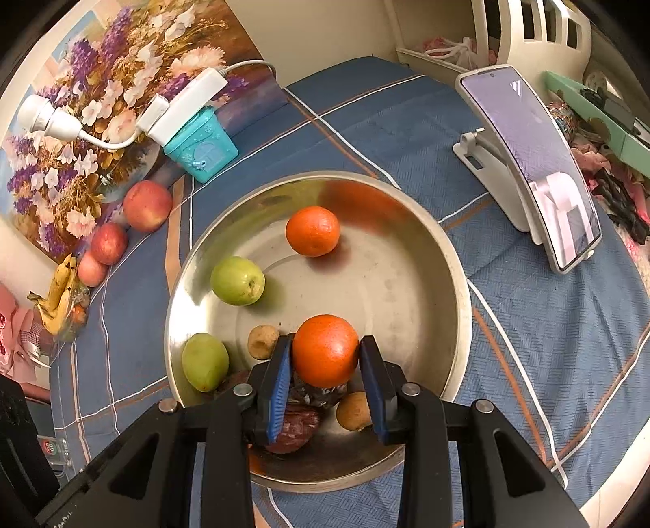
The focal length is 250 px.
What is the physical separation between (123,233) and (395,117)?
45.7 cm

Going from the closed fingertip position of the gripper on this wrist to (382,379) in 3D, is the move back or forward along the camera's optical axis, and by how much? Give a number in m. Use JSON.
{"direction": "back", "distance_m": 0.045}

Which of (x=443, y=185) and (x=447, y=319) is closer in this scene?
(x=447, y=319)

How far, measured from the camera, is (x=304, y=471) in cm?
12.2

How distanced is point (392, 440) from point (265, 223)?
0.648 feet

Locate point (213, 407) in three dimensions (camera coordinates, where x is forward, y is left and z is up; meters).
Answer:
(0.065, 0.035, -0.041)

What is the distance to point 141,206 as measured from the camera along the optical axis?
10.38 inches

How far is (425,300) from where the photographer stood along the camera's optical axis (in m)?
0.154

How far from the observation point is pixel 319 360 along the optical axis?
10.5 cm

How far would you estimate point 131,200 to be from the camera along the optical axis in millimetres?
259

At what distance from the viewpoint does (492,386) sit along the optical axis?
0.403 feet

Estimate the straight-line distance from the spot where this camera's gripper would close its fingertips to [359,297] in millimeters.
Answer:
58

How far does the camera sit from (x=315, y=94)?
1.016 ft

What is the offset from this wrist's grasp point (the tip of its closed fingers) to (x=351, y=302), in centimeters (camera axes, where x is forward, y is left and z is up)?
(4.8, -1.8, 2.0)

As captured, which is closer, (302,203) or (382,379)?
(382,379)

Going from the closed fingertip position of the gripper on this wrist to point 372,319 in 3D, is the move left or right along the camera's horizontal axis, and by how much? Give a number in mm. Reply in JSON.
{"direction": "right", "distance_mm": 32}

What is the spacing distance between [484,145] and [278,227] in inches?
8.19

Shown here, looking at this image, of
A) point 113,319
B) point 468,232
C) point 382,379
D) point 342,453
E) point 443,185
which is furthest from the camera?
point 113,319

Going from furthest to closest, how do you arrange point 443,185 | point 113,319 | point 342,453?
1. point 113,319
2. point 443,185
3. point 342,453

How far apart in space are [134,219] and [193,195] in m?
0.097

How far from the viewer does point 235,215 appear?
0.689ft

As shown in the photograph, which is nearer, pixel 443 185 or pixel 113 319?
pixel 443 185

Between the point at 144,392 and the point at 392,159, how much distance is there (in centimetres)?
37.0

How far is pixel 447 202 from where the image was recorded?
0.591 ft

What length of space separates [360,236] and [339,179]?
0.157 ft

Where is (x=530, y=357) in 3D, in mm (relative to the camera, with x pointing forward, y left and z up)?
(119, -139, -53)

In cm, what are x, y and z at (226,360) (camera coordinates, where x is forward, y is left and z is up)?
(17.4, 7.5, -6.3)
